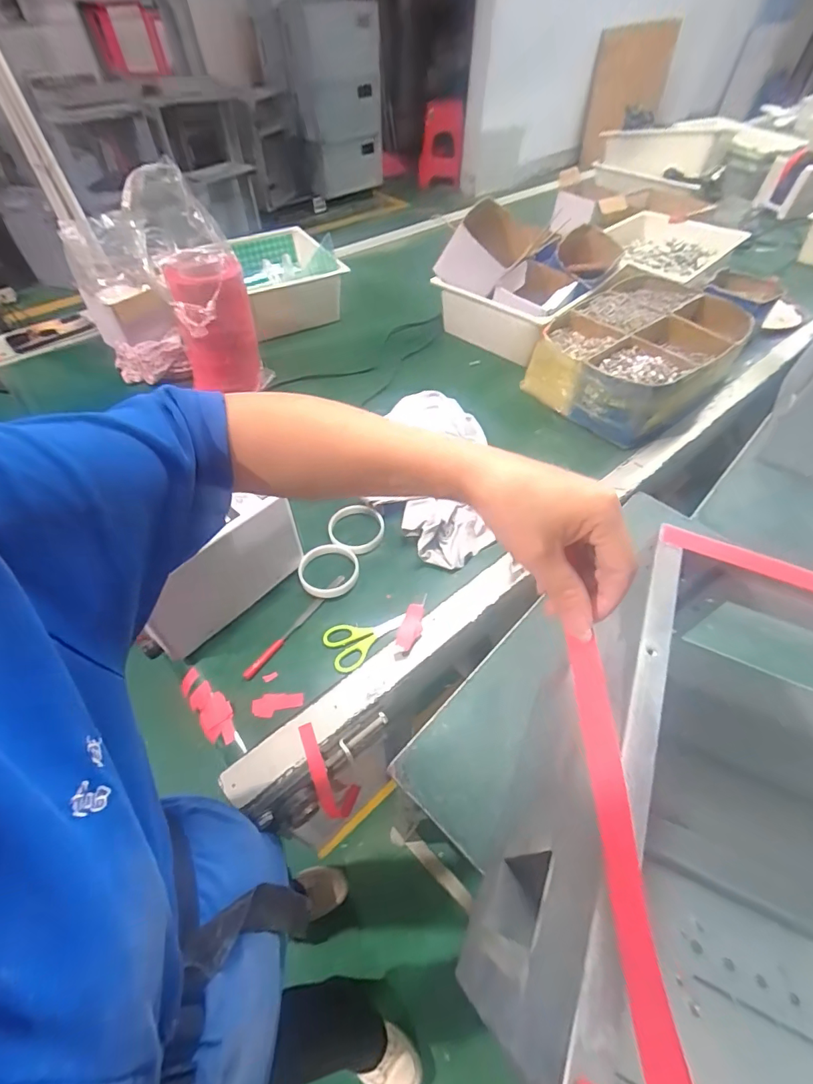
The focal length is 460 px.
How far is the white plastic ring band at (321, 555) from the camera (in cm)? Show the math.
Edge pixels: (296, 570), (359, 570)
Real span across the line of sight ≈ 8.9 cm
Apparent span = 359 - 296 = 63 px
Distance from the camera = focal length · real span / apparent span = 460 · 8.9 / 63 = 65.0 cm
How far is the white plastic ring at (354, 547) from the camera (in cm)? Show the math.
Edge pixels: (327, 529), (384, 529)
Real span across the line of sight ≈ 8.8 cm
Apparent span = 384 - 327 = 57 px
Distance from the camera = focal length · real span / apparent span = 460 · 8.8 / 57 = 71.0 cm
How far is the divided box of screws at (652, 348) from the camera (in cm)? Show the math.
Edge pixels: (676, 282), (591, 432)
Real span across the line of sight ≈ 34.3 cm
Apparent span = √((676 - 591)² + (432 - 282)²) = 172 px
Distance from the camera = focal length · real span / apparent span = 460 · 34.3 / 172 = 91.7 cm
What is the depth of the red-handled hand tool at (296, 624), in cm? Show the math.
Edge pixels: (343, 577), (243, 679)
Real span across the line of sight ≈ 18.8 cm
Apparent span = √((343 - 243)² + (679 - 577)²) = 143 px
Distance from the camera = focal length · real span / apparent span = 460 · 18.8 / 143 = 60.5 cm
